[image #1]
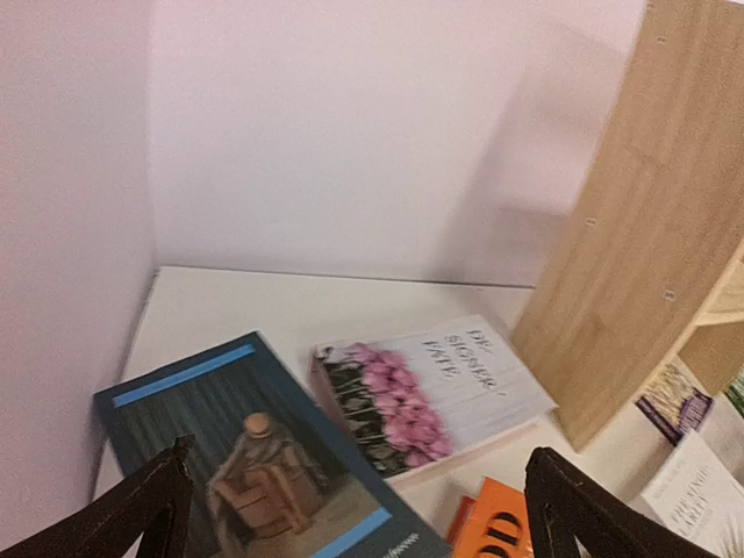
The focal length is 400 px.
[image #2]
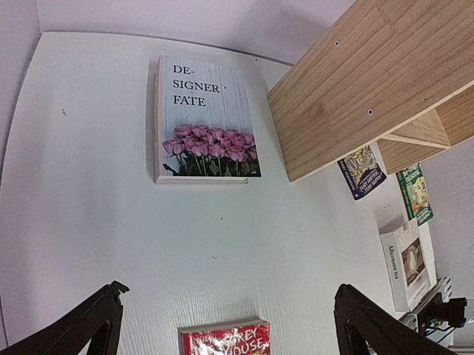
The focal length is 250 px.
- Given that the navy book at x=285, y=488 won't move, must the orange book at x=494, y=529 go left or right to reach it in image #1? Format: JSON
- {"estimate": "left"}
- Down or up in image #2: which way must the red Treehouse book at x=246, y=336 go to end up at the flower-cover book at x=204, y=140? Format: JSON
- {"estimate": "up"}
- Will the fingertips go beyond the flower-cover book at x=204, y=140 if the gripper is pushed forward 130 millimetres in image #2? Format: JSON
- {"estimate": false}
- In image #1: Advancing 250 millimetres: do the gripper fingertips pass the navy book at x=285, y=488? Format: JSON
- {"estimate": true}
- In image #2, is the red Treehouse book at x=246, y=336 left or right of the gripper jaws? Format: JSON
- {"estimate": "right"}
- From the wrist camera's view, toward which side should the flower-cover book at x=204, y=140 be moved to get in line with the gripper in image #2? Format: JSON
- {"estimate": "right"}
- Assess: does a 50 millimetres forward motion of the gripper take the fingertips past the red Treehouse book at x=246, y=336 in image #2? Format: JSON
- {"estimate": false}
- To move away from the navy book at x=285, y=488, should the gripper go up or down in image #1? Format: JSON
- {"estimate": "up"}
